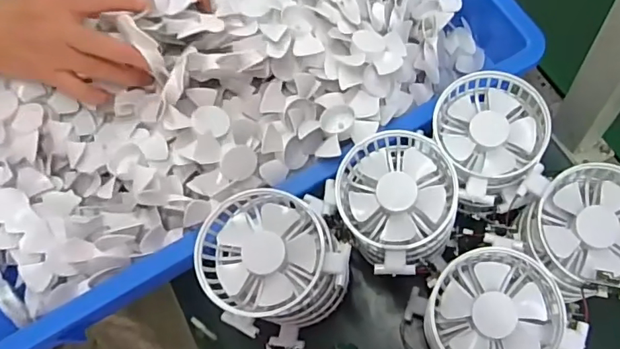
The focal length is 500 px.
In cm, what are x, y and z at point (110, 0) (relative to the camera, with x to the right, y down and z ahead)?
(-16.4, -14.8, 46.3)

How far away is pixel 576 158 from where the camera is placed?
18.17 inches

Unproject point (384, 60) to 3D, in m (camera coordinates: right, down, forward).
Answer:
(0.069, -0.102, 0.441)

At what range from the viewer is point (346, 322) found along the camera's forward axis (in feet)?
1.50

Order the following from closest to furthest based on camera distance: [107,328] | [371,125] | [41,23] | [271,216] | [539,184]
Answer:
[539,184] < [271,216] < [371,125] < [41,23] < [107,328]

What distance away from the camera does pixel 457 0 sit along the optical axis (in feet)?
1.64

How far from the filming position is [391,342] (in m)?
0.44

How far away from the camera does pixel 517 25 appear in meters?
0.45

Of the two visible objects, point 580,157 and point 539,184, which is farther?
point 580,157

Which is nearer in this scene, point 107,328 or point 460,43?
point 460,43

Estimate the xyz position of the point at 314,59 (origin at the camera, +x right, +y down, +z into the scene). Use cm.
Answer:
(0.8, -10.7, 46.6)

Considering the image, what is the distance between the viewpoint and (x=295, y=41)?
0.46 meters

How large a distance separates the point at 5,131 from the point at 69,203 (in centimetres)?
8.4

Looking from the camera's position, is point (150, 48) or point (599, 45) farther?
point (150, 48)

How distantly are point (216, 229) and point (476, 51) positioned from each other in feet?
1.07

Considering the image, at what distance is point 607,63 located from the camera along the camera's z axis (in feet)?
1.16

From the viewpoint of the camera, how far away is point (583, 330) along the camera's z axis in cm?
30.7

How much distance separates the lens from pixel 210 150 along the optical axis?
1.426 ft

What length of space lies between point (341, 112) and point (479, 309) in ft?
0.68

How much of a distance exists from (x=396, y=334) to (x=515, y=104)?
0.746 ft

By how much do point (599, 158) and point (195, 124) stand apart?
15.13 inches

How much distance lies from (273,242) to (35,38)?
28.1cm

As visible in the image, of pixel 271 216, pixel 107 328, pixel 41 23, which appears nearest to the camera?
pixel 271 216
